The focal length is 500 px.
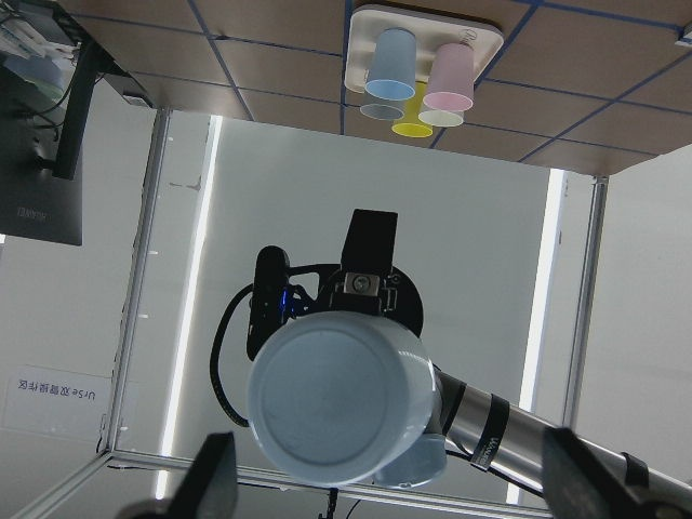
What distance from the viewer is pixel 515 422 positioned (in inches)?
22.37

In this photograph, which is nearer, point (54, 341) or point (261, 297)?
point (261, 297)

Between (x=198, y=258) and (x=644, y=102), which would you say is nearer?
(x=644, y=102)

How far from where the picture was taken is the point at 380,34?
763mm

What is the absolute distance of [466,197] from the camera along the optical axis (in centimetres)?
244.4

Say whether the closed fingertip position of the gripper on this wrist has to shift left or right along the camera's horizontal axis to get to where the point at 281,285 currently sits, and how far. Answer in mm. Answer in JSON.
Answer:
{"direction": "left", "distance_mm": 64}

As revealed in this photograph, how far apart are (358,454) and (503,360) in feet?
7.796

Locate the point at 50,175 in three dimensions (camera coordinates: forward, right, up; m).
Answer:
(1.115, -0.662, 0.187)

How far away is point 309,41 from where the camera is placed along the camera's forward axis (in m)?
0.833

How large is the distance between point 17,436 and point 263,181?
1686mm

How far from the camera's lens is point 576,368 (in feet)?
4.372

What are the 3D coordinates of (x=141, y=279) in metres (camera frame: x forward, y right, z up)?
(1.291, -0.531, -0.051)

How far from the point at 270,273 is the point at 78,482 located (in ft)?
3.463

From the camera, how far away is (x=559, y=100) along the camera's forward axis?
0.911 meters

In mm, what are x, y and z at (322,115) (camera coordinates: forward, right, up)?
(1200, -61, 345)

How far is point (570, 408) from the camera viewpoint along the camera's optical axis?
134.2 centimetres

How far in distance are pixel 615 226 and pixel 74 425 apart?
108.80 inches

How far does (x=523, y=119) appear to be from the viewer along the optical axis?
103.3 cm

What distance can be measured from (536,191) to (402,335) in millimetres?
2410

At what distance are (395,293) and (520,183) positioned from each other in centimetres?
228.0

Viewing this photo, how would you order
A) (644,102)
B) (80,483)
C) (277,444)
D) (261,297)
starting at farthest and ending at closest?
(80,483) > (644,102) > (261,297) > (277,444)

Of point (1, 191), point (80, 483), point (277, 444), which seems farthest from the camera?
point (80, 483)

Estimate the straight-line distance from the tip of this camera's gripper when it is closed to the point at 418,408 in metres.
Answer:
0.071

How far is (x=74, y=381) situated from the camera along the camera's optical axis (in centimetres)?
239.6

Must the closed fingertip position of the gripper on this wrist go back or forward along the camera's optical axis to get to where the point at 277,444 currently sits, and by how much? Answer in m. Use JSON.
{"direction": "forward", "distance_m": 0.054}

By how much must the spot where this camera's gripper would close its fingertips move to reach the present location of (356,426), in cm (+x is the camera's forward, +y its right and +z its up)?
(5.1, -0.8, -1.3)
